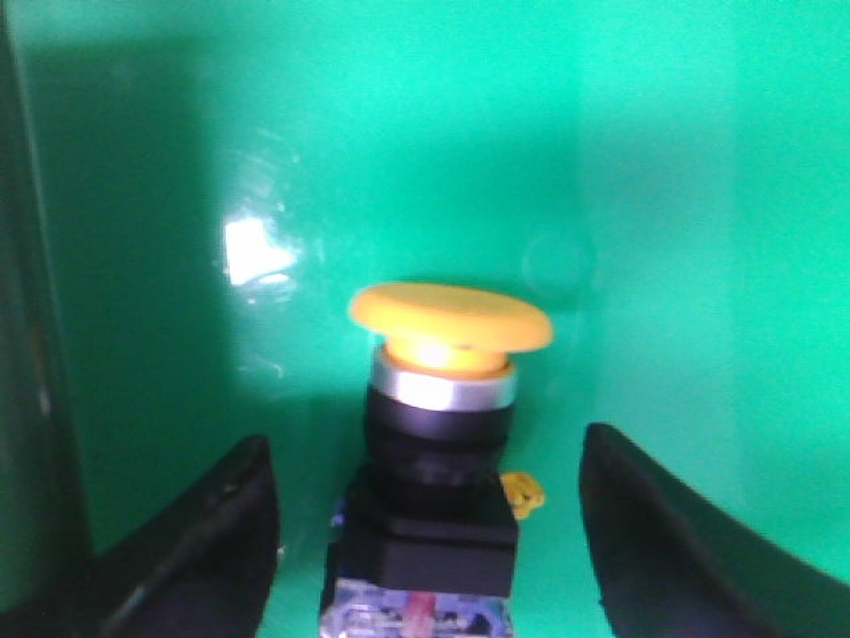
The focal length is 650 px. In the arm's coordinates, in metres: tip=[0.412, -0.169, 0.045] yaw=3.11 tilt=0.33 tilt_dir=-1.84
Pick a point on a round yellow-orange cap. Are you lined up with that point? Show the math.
Round yellow-orange cap: at (456, 331)
Spot straight below the gripper: (433, 482)
Error right in the picture ≈ 0.005 m
Error up in the picture ≈ 0.027 m
Picture right, in the arm's axes = (cos(yaw), sin(yaw)) = (cos(3.11), sin(3.11)) = (-1.000, 0.032)
Picture up, in the arm's axes = (-sin(yaw), cos(yaw)) = (-0.032, -1.000)
Move = error right · picture right + error up · picture up = 0.005 · (-1.000, 0.032) + 0.027 · (-0.032, -1.000) = (-0.006, -0.027) m
Target = tip + move = (0.412, -0.169) + (-0.006, -0.027) = (0.406, -0.196) m
Distance to move = √((-0.006)² + (-0.027)²) = 0.028 m
Lined up (within 0.02 m)? 0.028 ≥ 0.02, so no
